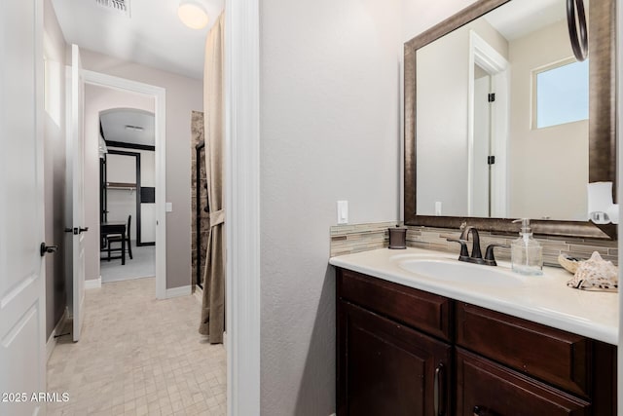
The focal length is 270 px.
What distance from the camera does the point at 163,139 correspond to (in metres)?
3.13

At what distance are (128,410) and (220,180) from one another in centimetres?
146

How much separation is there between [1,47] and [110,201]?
7553mm

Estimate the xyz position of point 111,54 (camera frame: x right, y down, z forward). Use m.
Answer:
(-2.11, -1.62, 2.85)

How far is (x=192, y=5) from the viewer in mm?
1947

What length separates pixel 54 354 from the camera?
2.01 meters

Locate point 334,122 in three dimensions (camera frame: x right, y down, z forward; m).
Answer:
(0.11, -0.42, 1.34)

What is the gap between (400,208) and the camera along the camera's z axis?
5.43ft

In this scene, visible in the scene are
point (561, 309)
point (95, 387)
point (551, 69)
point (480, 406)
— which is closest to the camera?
point (561, 309)

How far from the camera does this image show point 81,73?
231cm

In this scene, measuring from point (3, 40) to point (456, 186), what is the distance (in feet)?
6.15

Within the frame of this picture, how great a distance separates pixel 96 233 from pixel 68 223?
1.20 meters

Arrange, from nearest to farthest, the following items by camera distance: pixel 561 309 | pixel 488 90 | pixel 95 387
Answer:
pixel 561 309, pixel 488 90, pixel 95 387

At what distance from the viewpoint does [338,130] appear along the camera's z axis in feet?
4.44

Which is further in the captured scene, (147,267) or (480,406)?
(147,267)

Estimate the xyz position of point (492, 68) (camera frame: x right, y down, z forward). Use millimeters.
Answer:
(864, -666, 1295)

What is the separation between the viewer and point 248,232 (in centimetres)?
109

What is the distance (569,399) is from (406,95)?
146 cm

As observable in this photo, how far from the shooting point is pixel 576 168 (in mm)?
1028

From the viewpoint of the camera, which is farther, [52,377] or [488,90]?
[52,377]

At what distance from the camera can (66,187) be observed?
2.54 m

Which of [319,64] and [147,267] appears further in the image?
[147,267]

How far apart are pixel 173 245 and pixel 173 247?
23 mm
